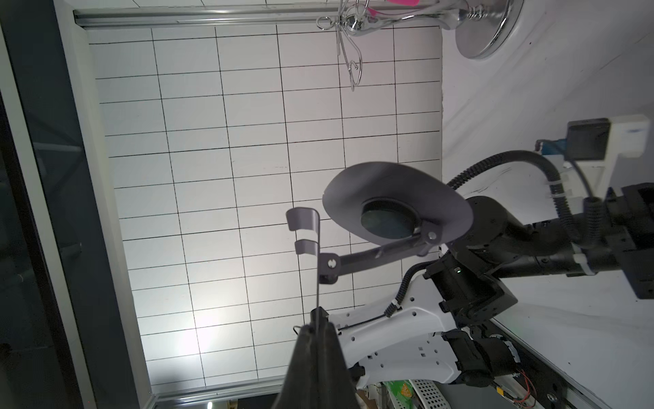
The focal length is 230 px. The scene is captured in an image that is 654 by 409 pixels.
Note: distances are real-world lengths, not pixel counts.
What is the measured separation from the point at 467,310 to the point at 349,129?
0.54m

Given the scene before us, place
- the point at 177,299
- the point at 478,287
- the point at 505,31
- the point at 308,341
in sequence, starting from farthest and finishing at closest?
the point at 177,299 → the point at 505,31 → the point at 478,287 → the point at 308,341

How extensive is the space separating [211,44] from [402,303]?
2.513 feet

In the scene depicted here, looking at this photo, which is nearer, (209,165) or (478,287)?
(478,287)

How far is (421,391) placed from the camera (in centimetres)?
68.1

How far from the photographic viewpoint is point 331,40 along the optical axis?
26.37 inches

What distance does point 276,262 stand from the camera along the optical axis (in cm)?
72.0

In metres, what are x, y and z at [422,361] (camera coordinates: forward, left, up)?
(0.406, -0.187, -0.260)

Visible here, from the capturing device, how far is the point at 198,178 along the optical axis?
67.9 cm

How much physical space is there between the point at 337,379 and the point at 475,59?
641 mm

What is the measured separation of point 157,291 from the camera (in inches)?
27.59

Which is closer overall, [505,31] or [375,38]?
[505,31]

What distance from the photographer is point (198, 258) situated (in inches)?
27.57

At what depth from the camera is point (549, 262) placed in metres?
0.24

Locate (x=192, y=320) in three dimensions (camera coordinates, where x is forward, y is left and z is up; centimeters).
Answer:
(71.8, 39.2, -34.0)

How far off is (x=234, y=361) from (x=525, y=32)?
40.83 inches

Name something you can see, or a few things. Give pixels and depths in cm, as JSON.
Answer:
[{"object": "phone stand", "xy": [396, 208], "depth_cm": 14.0}]

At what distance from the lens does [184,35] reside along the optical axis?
2.103 ft
